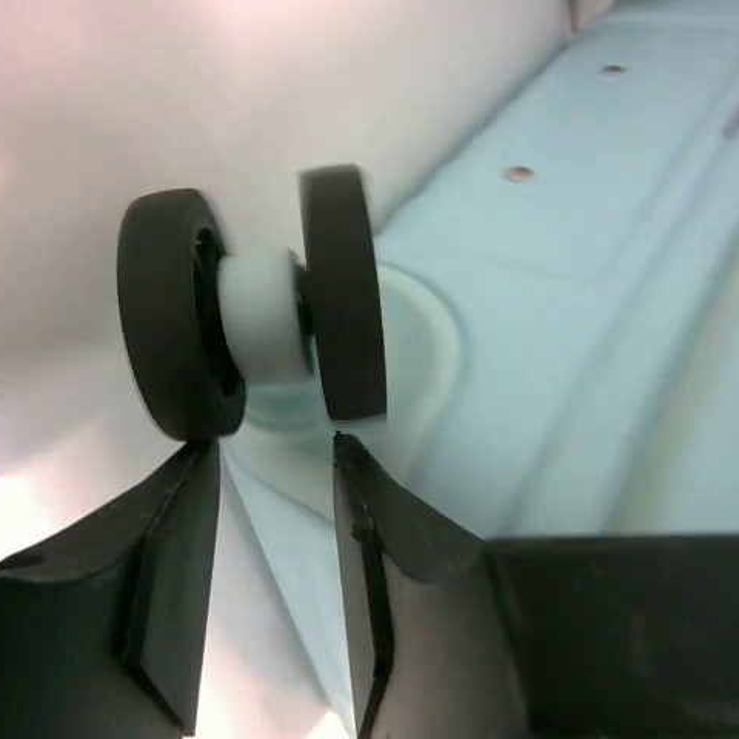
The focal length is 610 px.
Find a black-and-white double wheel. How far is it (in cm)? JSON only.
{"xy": [216, 322], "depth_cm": 11.6}
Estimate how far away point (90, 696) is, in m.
0.065
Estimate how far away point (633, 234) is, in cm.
17.1
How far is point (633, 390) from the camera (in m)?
0.141
